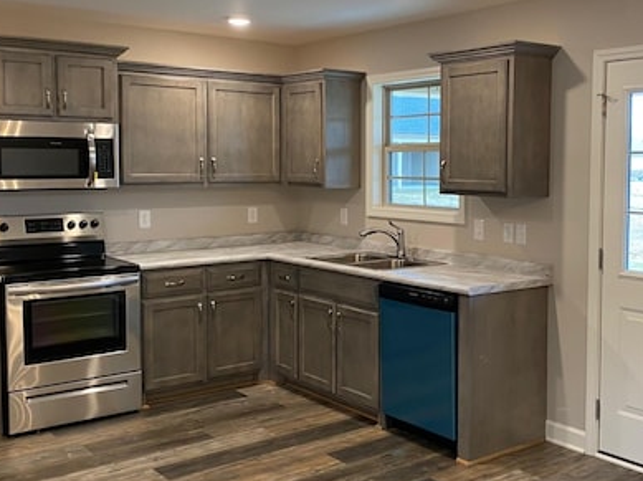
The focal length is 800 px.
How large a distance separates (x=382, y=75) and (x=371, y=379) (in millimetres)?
2085

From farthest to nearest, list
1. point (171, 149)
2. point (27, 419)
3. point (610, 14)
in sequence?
point (171, 149) → point (27, 419) → point (610, 14)

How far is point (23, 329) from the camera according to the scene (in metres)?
4.61

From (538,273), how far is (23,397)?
2.93 m

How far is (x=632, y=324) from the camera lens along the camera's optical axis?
387 centimetres

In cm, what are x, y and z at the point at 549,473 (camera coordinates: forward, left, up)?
(390, -113, -115)

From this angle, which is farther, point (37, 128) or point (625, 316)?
point (37, 128)

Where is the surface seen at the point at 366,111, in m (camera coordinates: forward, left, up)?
(5.58, -0.31, 0.90)

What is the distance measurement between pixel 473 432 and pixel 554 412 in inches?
22.7

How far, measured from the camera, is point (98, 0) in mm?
4683

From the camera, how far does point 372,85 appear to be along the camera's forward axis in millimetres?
5518

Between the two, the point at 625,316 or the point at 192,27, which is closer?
the point at 625,316

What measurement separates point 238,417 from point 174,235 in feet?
5.08

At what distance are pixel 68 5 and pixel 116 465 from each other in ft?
8.64

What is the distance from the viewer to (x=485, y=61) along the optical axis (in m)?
4.17

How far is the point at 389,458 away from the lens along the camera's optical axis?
4158 mm

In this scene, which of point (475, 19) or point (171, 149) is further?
point (171, 149)

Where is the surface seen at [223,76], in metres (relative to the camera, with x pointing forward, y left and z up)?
(5.70, 0.68, 1.15)

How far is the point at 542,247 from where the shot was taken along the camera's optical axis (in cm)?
429

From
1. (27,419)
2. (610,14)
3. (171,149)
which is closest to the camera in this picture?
(610,14)

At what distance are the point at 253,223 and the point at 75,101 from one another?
1.73m

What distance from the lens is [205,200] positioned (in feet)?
19.6

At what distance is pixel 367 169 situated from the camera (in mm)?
5613
